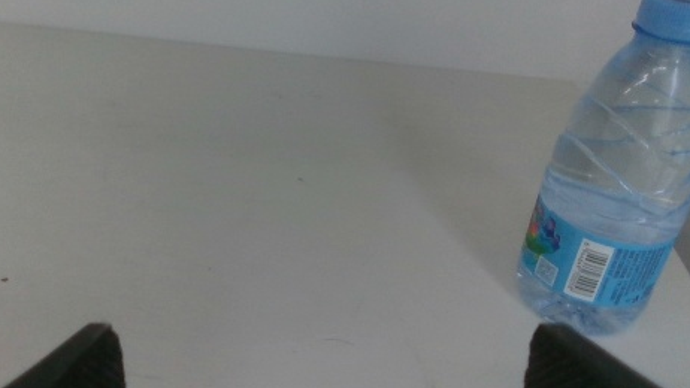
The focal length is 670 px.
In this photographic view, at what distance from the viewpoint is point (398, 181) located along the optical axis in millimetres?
457

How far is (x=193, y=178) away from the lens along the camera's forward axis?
0.428 metres

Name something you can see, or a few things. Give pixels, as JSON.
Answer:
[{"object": "small clear blue-capped bottle", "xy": [623, 175]}]

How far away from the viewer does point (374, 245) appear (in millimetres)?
395

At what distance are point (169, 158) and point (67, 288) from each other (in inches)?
5.28

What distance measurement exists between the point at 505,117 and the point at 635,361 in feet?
0.852

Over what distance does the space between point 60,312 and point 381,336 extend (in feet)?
0.512

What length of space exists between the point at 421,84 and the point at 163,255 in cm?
31.3

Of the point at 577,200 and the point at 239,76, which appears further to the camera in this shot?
the point at 239,76

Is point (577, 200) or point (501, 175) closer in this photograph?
point (577, 200)

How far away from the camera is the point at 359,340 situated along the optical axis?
33.0cm

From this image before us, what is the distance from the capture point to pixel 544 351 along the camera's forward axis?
112 millimetres

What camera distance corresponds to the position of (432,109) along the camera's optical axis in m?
0.556

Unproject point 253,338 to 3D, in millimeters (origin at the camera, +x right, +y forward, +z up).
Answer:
(-44, 321, -69)

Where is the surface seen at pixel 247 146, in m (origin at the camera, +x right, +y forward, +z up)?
(-0.069, 0.470, 0.033)

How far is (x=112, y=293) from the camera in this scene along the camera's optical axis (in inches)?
13.15

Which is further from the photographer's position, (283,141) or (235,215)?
(283,141)

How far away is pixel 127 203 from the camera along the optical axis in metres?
0.396
